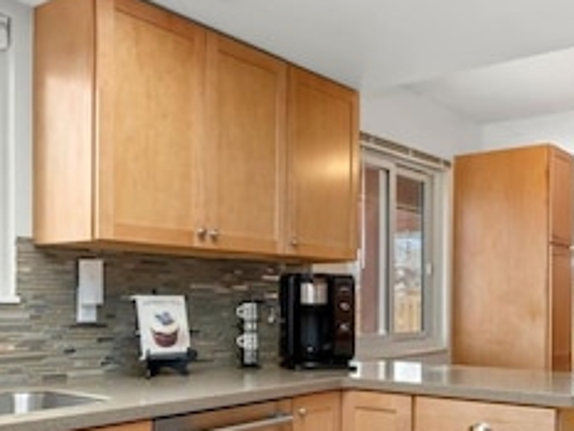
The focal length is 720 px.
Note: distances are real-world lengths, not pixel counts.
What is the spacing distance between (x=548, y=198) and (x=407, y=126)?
2.94 feet

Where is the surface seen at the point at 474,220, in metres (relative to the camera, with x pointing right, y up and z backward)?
(1.14, -0.05, -4.47)

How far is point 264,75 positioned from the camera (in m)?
2.81

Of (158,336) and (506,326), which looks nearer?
(158,336)

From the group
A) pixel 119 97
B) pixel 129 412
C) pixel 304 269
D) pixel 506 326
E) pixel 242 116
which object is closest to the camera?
pixel 129 412

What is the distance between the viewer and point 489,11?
2.53 meters

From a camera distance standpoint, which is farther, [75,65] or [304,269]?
[304,269]

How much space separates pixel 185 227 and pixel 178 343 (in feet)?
1.45

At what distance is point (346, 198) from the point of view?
320 centimetres

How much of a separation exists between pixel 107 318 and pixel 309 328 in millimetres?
831

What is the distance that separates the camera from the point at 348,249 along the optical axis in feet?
10.3

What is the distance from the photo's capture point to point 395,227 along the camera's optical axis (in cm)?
425

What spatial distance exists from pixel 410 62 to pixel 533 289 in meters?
1.80

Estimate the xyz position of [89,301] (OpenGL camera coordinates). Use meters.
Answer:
(-0.67, -0.30, -2.39)

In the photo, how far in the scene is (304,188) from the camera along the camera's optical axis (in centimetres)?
295

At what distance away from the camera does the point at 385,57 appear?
295 centimetres

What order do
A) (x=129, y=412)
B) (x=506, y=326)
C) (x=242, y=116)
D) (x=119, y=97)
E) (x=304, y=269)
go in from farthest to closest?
1. (x=506, y=326)
2. (x=304, y=269)
3. (x=242, y=116)
4. (x=119, y=97)
5. (x=129, y=412)

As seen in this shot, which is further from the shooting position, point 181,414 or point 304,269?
point 304,269

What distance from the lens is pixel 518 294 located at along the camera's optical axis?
4.21 meters

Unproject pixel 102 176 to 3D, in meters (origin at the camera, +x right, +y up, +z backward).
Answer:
(-0.56, 0.11, -2.16)

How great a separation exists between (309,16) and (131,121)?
0.72 m

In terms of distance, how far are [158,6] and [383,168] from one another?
207 cm

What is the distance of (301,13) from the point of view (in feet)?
8.25
